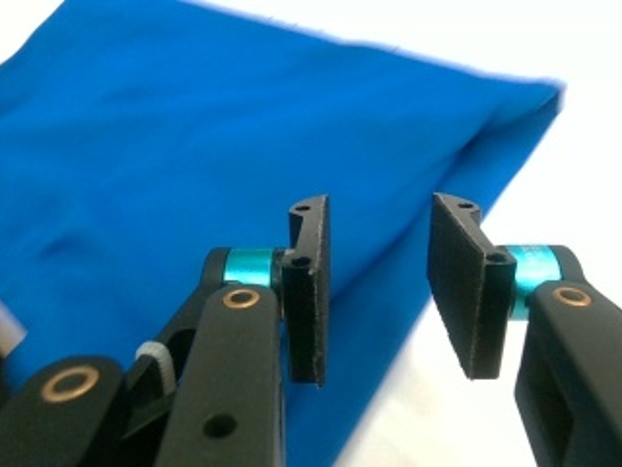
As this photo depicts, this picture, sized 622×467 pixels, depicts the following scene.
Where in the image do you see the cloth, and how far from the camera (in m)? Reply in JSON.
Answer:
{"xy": [168, 164], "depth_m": 0.222}

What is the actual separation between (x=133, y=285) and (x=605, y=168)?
202 mm

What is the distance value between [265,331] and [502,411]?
0.330 feet

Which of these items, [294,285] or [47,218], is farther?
[47,218]

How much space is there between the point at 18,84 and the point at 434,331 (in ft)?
1.028

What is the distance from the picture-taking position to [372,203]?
7.00 inches

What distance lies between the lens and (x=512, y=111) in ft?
0.614

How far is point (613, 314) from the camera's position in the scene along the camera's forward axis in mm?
62

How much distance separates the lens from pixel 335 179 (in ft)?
0.626

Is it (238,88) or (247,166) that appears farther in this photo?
(238,88)

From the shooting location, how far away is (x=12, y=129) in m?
0.269

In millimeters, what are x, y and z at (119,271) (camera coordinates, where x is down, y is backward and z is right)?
(17, -190, -84)

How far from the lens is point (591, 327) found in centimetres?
5.9

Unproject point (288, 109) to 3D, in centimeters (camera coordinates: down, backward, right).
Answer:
(-6.5, -22.2, -1.1)

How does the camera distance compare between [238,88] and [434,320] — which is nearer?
[434,320]

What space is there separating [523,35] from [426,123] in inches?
3.44

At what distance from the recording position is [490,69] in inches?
8.30

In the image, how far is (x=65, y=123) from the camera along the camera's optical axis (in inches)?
10.20
